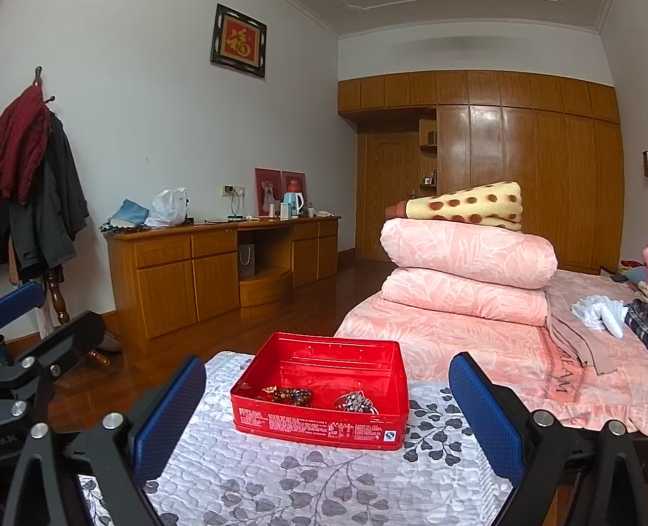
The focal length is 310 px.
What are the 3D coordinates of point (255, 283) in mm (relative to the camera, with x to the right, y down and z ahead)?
(-489, 143, 2127)

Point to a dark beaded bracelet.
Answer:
(288,395)

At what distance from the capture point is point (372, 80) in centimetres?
339.6

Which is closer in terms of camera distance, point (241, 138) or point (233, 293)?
point (233, 293)

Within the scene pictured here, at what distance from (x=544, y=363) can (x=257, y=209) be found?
254.4 centimetres

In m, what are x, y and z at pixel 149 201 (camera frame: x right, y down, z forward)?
(-1.204, -0.427, 1.820)

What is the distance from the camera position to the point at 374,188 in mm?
4192

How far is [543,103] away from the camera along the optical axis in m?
2.342

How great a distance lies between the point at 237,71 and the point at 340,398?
108.88 inches

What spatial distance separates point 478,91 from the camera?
2.738 metres

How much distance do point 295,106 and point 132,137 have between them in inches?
75.31

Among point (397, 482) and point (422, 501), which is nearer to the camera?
point (422, 501)

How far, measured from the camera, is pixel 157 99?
67.16 inches

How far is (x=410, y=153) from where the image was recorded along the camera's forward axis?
12.524ft

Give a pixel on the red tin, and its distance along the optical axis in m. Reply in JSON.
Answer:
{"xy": [323, 419], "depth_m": 0.353}

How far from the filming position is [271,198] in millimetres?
2879

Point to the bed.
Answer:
[475, 352]

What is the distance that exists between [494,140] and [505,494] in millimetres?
3436

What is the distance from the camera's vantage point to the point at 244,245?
2.097m

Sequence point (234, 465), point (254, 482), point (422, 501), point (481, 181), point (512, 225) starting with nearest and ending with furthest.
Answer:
point (422, 501)
point (254, 482)
point (234, 465)
point (512, 225)
point (481, 181)
